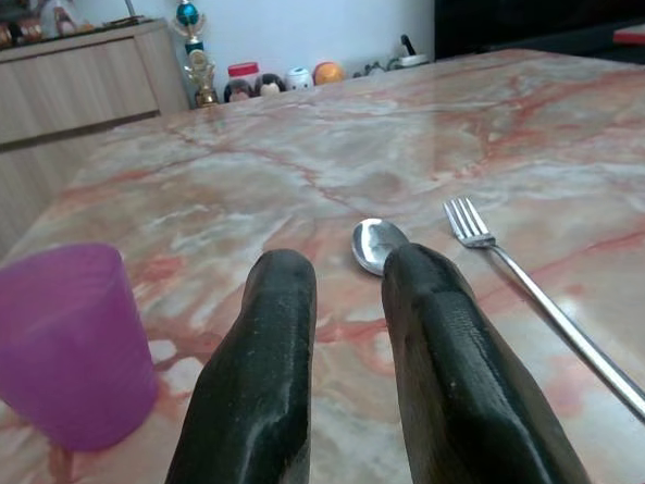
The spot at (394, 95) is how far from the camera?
Approx. 736 mm.

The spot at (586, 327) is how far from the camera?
Approx. 224 mm.

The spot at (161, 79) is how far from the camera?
Approx. 1044 mm.

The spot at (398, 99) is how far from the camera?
Approx. 702 mm.

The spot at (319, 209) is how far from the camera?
Approx. 393 mm.

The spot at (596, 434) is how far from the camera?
Approx. 177 mm.

